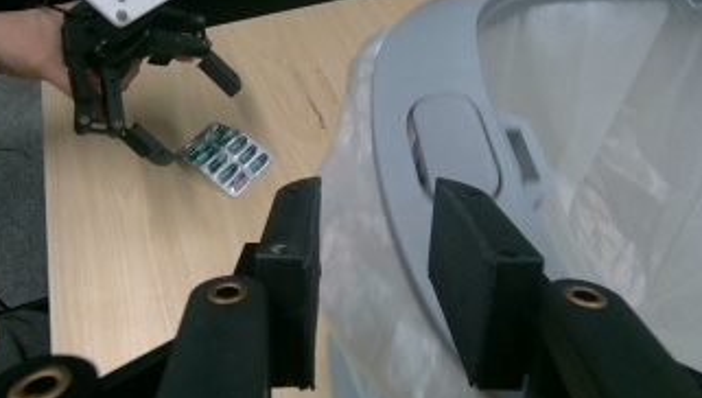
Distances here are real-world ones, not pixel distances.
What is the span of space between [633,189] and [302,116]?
1.022 ft

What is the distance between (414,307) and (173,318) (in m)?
0.288

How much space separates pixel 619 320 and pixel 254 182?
0.385m

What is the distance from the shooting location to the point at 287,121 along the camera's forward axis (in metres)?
0.472

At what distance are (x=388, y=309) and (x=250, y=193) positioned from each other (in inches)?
12.49

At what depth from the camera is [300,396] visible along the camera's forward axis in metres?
0.330

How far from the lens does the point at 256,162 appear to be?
0.436 meters

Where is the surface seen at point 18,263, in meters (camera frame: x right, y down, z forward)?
(-0.761, 0.148, 1.053)

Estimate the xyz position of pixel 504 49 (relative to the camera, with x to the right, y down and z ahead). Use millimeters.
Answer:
(65, -64, 202)

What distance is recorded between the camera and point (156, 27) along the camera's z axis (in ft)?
1.223

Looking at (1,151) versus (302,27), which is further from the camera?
(1,151)

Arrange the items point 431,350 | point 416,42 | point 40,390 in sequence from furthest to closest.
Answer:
point 416,42 > point 431,350 > point 40,390

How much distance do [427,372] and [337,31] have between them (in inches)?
19.83

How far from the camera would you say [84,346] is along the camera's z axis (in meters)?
0.339

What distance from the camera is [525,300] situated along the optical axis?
0.074 meters

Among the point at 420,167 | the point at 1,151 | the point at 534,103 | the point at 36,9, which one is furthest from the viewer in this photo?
the point at 1,151

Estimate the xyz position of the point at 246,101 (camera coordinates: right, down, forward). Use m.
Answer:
(-0.109, -0.101, 0.485)

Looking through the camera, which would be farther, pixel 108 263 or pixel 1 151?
pixel 1 151

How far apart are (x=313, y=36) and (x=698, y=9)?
1.372 ft

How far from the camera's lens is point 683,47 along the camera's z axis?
20.5 centimetres

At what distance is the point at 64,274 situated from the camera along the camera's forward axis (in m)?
0.369

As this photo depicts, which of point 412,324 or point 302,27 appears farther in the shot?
point 302,27

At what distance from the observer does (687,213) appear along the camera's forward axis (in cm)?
22.6
